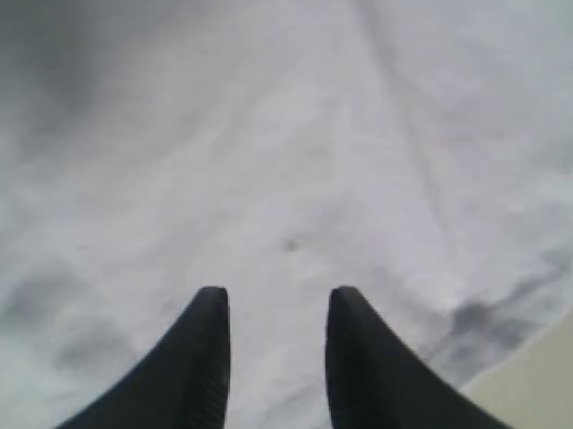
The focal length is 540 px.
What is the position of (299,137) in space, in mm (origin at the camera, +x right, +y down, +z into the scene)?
(4, -22, 155)

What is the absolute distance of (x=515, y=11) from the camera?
0.17 m

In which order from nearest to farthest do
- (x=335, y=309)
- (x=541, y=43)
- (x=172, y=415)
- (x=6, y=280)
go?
(x=172, y=415)
(x=335, y=309)
(x=6, y=280)
(x=541, y=43)

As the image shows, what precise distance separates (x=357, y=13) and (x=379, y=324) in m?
0.09

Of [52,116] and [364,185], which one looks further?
[364,185]

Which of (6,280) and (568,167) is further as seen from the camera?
(568,167)

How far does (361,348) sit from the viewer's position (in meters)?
0.09

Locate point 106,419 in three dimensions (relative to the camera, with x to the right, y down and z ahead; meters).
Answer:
(-0.023, 0.026, 0.070)

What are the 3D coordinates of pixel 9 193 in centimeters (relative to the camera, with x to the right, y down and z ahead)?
(-6.7, -0.5, 13.1)

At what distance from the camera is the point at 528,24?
0.557ft

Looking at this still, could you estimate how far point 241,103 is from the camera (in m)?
0.14

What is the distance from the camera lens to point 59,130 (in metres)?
0.13

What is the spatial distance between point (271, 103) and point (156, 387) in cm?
8.9

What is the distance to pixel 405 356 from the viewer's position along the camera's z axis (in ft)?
0.29

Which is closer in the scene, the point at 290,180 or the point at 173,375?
the point at 173,375

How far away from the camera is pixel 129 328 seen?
156mm

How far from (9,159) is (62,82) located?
0.02 metres

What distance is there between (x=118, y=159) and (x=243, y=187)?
0.04 meters

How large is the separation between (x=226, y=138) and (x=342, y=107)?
36mm

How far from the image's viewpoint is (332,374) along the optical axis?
4.41 inches

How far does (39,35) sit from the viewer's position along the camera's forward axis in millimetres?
120

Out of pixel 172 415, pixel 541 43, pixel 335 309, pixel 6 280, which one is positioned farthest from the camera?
pixel 541 43
